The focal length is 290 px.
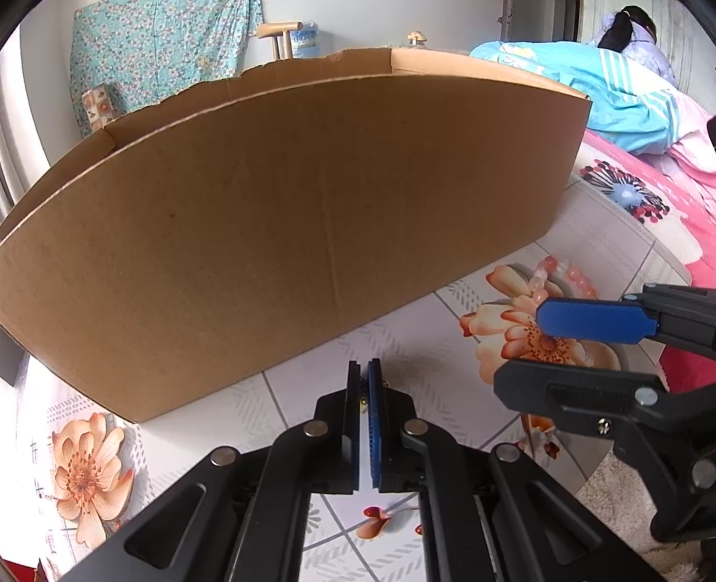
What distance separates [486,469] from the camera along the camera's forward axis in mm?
63

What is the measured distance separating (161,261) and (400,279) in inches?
3.84

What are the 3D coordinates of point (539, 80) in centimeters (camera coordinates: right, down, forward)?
(11.9, -14.1, 12.8)

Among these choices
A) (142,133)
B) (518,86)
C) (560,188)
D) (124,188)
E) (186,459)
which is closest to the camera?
(124,188)

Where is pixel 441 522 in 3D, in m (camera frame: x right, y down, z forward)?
(0.017, 0.047, 0.044)

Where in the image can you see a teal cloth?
(164, 42)

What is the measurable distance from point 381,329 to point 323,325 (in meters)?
0.03

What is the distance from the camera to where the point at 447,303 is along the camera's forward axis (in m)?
0.15

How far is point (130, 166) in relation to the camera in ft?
0.15

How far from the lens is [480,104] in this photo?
0.255 feet

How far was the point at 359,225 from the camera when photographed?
9.5 cm

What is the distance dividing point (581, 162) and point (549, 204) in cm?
19.5

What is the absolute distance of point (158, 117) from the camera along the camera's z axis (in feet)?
0.58

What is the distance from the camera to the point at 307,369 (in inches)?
5.21

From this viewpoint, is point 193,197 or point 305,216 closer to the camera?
point 193,197

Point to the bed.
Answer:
(682, 209)

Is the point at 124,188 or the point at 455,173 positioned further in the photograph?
the point at 455,173

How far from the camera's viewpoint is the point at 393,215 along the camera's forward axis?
0.326ft

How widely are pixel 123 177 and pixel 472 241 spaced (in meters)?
0.14
